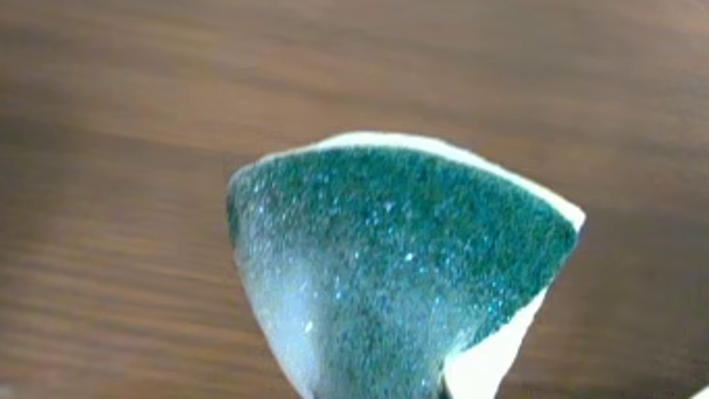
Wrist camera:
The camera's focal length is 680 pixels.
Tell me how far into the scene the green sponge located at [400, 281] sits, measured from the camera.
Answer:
85 millimeters
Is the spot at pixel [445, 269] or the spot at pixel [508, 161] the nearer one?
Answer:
the spot at pixel [445, 269]
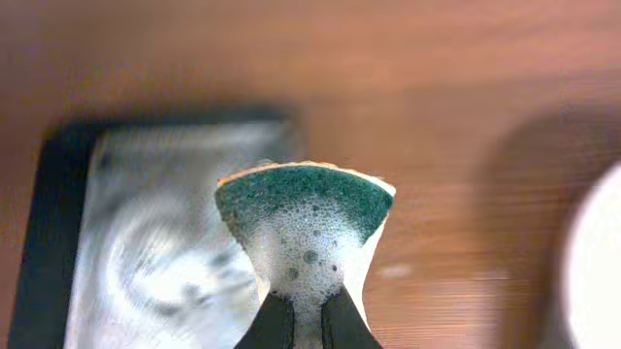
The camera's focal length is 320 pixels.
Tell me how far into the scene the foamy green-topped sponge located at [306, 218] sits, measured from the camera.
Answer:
82 millimeters
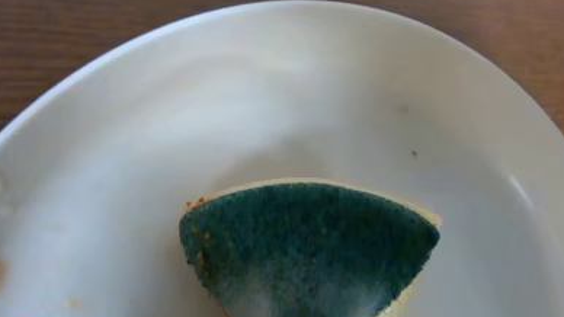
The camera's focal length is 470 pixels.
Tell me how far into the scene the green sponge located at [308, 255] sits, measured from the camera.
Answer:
81 millimeters
